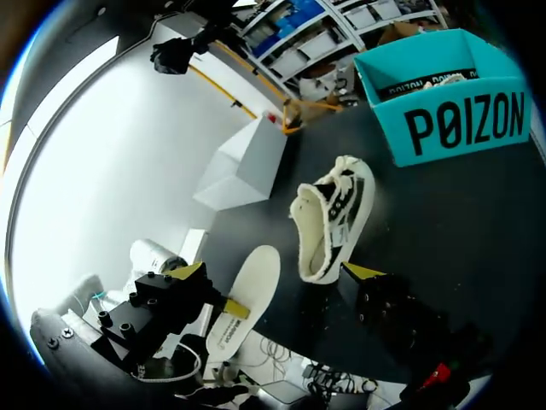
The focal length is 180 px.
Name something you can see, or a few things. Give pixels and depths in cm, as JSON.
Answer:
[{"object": "held insole", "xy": [248, 295], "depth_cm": 28.8}, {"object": "shoe", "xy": [334, 214], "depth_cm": 27.3}]

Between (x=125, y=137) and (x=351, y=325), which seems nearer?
(x=351, y=325)

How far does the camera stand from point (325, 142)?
1.680ft

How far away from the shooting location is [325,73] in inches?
74.60

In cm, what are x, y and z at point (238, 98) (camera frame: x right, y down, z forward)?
(-49.8, -143.6, 216.0)

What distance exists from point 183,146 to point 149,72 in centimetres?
106.5

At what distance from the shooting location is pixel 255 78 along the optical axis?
1940 mm

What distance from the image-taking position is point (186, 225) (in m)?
1.448

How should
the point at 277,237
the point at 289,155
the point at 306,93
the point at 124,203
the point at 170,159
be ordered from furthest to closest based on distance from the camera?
the point at 306,93
the point at 170,159
the point at 124,203
the point at 289,155
the point at 277,237

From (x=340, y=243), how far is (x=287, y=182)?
311 mm

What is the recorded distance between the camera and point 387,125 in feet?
0.755

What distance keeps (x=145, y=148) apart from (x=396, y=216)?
67.62 inches

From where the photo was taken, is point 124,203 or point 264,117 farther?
point 124,203

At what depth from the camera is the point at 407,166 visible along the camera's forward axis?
285 mm

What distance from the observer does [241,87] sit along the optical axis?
1.991 m

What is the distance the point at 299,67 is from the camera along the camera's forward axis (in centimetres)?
176.1

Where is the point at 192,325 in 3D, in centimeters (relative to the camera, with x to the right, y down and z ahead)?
(-81.9, 122.4, 135.5)

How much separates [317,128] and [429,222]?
0.478 meters
